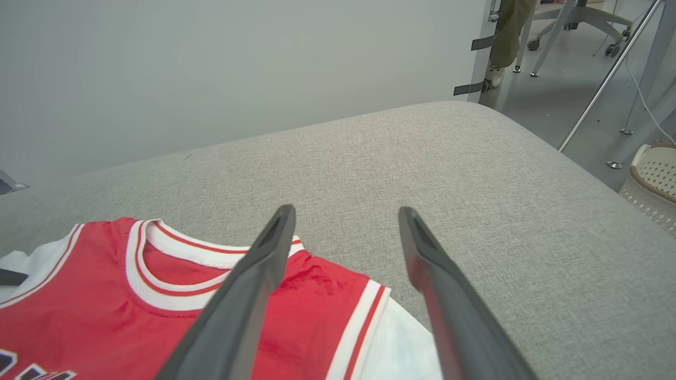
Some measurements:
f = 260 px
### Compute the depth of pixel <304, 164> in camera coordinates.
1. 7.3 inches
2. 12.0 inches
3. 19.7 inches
2

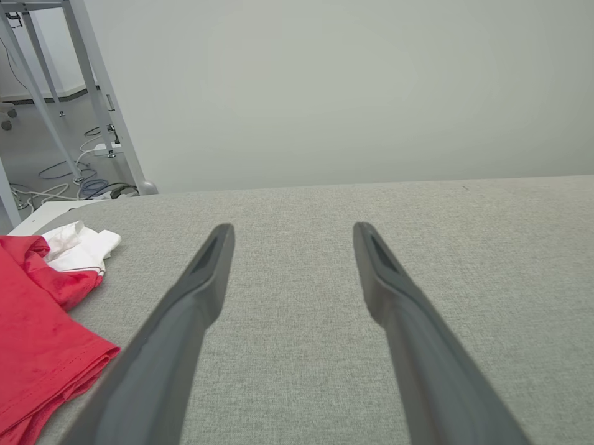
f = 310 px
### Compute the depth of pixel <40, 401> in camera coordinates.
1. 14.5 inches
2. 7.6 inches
2

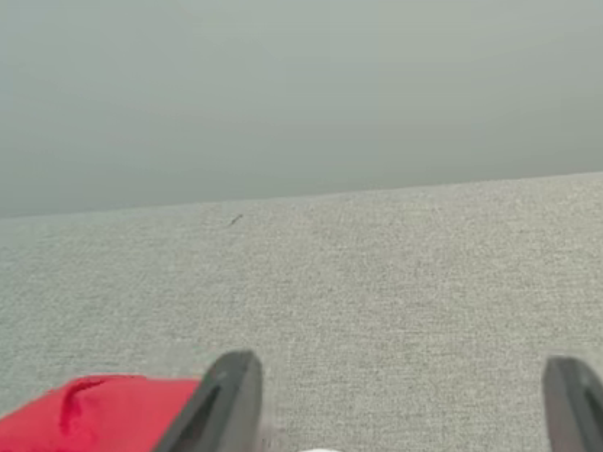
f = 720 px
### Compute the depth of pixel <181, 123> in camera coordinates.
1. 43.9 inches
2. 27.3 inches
2

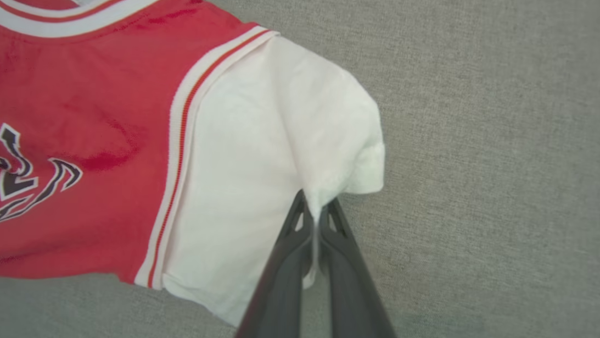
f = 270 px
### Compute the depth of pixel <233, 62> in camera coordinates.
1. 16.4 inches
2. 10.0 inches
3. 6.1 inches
3

